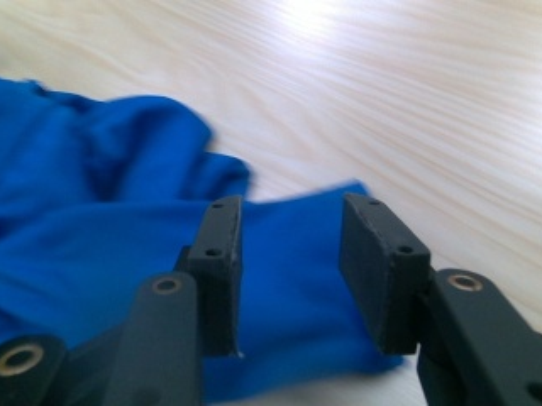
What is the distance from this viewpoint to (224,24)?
0.254 m

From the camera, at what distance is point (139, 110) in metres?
0.186

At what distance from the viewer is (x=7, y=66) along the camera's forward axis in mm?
249

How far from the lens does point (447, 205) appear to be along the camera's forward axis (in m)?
0.171

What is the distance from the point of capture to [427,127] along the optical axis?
0.195 metres

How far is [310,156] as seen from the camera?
191mm

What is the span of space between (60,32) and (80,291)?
0.219m

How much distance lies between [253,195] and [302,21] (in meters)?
0.142

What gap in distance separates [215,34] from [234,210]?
0.196 m

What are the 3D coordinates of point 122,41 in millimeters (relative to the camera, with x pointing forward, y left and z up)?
(253, 104, 113)

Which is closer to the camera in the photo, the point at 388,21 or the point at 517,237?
the point at 517,237

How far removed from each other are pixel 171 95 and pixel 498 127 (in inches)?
7.17

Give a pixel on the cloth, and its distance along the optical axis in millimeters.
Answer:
[56, 229], 151 millimeters

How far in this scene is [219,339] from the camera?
0.077m

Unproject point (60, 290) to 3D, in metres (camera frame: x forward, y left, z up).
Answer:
(0.140, 0.082, -0.034)

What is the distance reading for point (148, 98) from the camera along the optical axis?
0.191m

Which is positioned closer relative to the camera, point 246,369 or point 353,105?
point 246,369

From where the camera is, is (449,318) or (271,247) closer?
(449,318)
